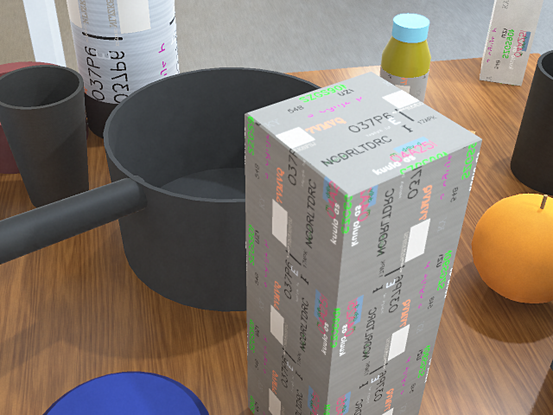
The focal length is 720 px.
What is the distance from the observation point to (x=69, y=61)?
211.5 centimetres

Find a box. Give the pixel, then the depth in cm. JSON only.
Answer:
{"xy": [349, 246], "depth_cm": 27.1}

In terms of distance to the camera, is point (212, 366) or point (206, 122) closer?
point (212, 366)

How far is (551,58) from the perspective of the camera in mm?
581

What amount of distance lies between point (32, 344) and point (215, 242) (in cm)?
13.6

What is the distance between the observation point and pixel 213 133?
1.911 feet

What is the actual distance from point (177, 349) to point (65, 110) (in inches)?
7.41

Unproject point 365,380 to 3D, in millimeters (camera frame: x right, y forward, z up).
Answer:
(42, 339, -82)

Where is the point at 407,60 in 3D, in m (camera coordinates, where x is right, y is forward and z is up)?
(0.111, 0.607, 0.125)

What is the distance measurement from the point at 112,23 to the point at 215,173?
0.475ft

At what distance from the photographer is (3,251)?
37.1cm

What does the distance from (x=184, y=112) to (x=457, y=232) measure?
0.302 metres

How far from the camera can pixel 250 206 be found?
324mm

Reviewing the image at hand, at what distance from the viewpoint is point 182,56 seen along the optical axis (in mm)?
2154

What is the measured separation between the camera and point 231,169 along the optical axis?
0.604m

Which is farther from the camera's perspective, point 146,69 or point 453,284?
point 146,69

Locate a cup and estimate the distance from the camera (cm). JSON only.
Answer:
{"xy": [47, 130], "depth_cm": 50.7}

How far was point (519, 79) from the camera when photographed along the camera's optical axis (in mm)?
730

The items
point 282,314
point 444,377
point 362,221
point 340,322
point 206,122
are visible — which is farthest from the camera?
point 206,122
